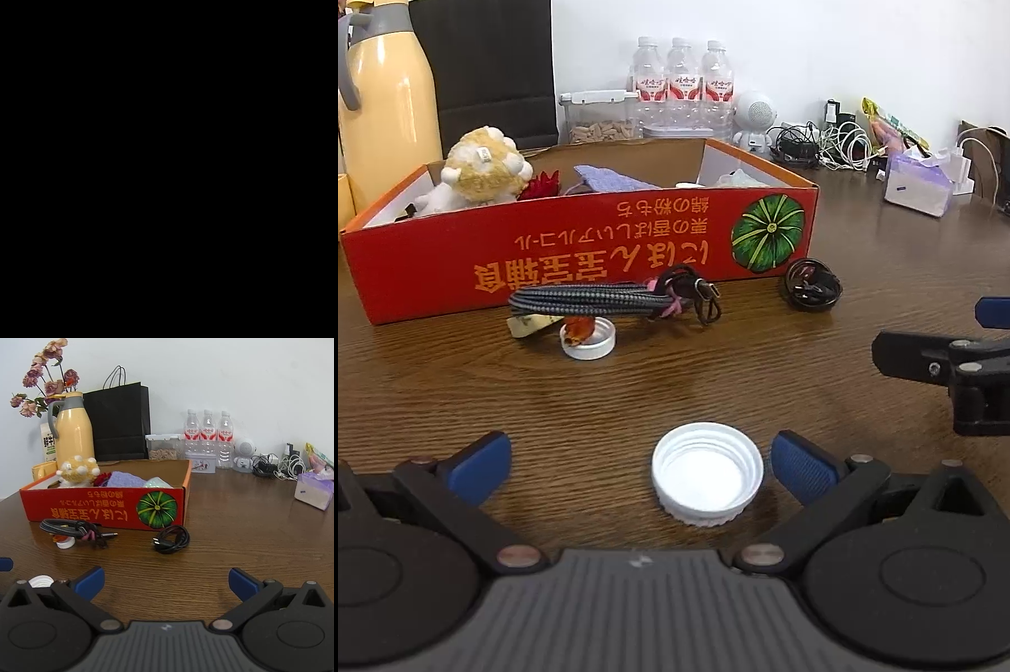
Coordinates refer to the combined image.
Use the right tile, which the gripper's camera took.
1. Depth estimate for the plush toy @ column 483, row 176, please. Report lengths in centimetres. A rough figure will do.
28 cm.
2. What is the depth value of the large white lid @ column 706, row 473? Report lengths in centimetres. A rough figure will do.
15 cm.
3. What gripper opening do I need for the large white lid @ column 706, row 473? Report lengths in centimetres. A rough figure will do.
4 cm.
